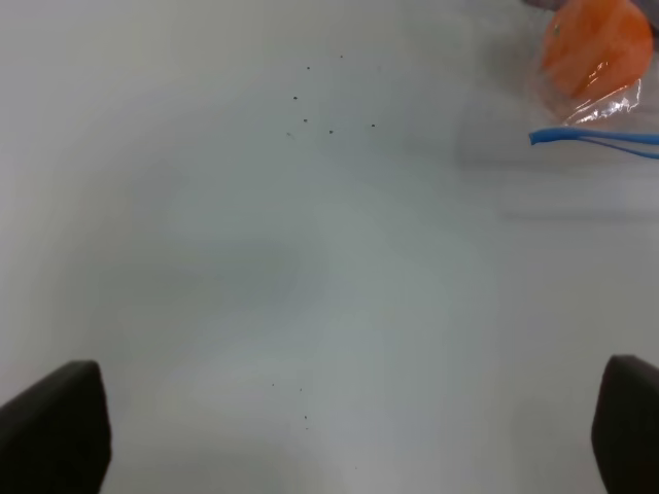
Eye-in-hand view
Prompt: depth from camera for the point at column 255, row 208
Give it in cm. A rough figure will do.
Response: I'd say 44 cm.

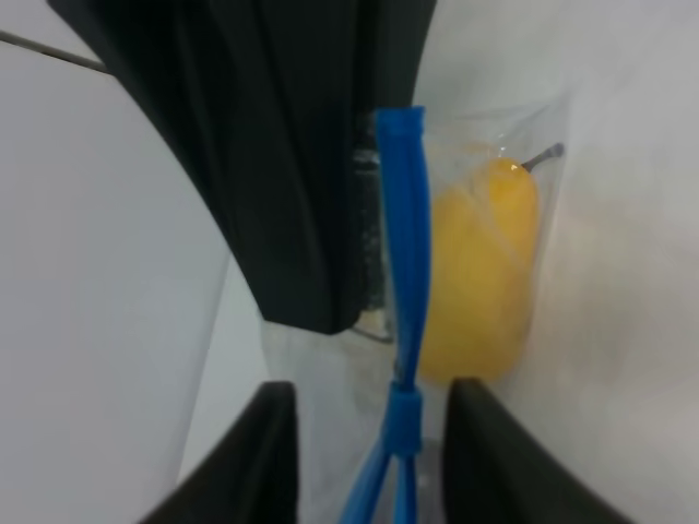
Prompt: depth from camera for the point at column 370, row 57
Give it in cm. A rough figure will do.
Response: I'd say 10 cm.

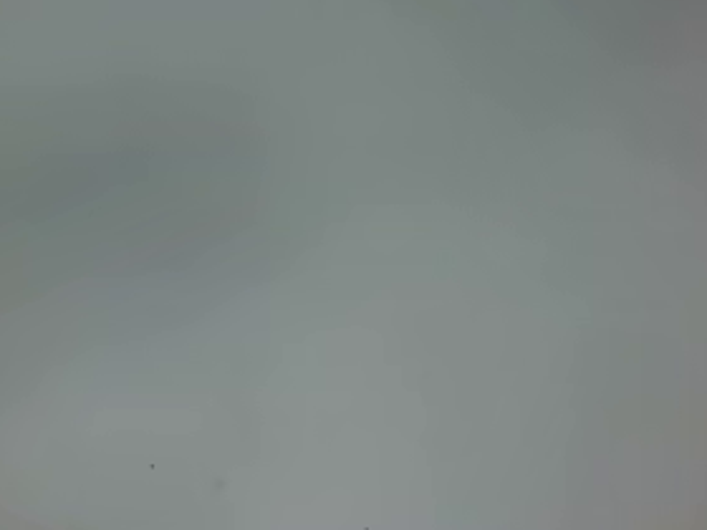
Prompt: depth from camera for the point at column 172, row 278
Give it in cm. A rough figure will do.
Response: I'd say 40 cm.

